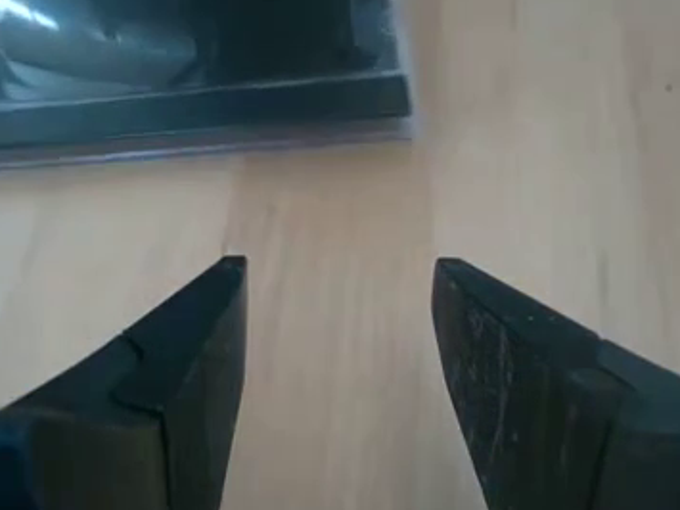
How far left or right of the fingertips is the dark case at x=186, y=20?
left: 39 millimetres
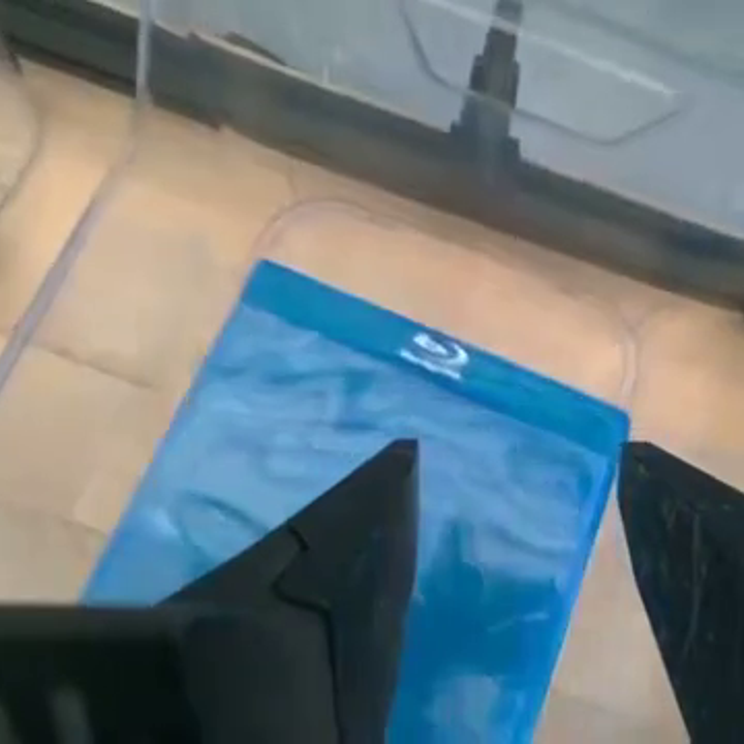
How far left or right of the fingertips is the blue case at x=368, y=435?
left: 35 millimetres
